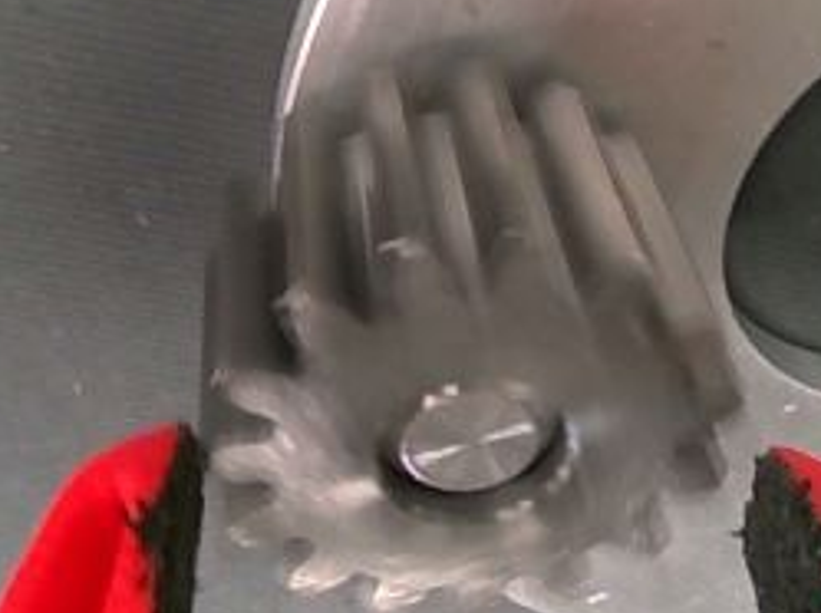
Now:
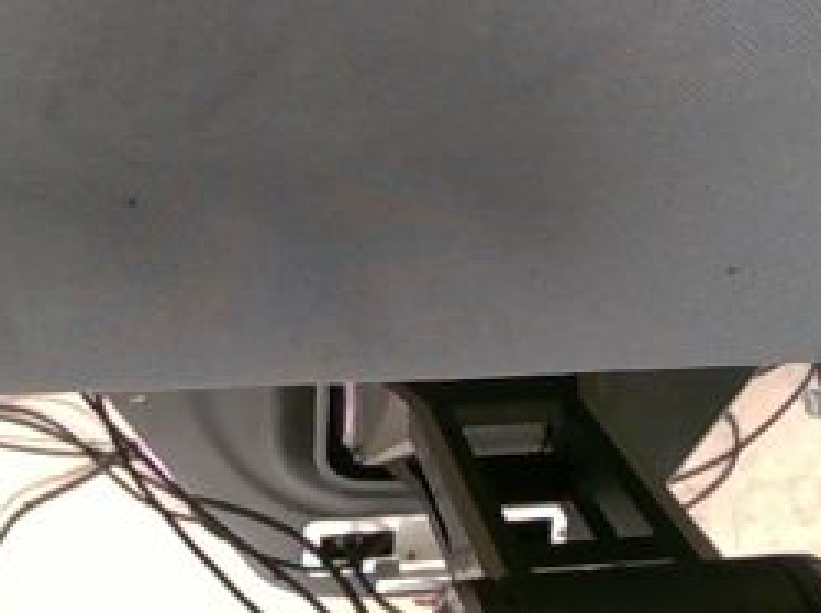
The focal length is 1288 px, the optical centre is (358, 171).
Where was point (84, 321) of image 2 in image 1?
out of view
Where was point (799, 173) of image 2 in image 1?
out of view
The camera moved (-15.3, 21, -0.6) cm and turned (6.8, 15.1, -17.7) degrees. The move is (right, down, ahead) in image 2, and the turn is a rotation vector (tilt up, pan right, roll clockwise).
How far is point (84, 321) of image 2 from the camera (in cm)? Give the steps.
Match in image 1: out of view, so can't triangulate
Depth ≈ 22.0 cm
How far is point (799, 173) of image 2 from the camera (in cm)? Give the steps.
Match in image 1: out of view, so can't triangulate
Depth ≈ 22.7 cm
